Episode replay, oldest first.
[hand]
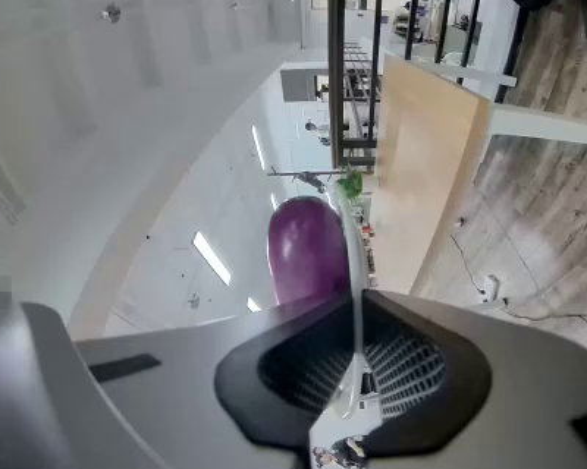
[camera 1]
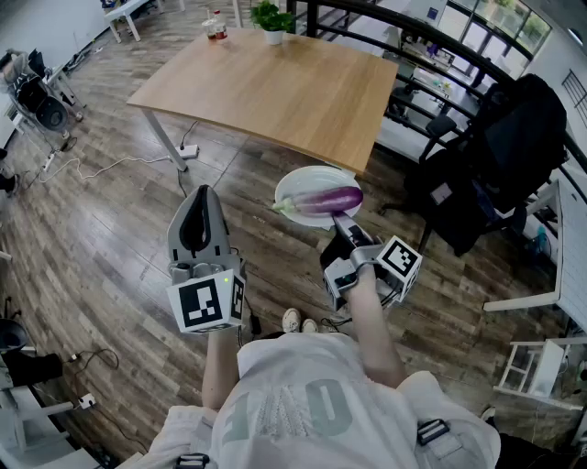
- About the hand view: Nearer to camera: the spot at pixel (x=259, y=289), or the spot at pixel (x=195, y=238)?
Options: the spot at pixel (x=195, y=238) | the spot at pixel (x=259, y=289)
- the spot at pixel (x=195, y=238)
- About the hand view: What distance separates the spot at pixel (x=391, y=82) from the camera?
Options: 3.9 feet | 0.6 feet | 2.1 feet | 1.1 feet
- 2.1 feet
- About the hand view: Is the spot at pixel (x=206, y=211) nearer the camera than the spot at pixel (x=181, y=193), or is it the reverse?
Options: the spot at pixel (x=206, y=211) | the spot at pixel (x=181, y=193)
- the spot at pixel (x=181, y=193)
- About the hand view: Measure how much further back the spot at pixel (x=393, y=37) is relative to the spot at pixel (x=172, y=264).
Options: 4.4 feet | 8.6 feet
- 4.4 feet
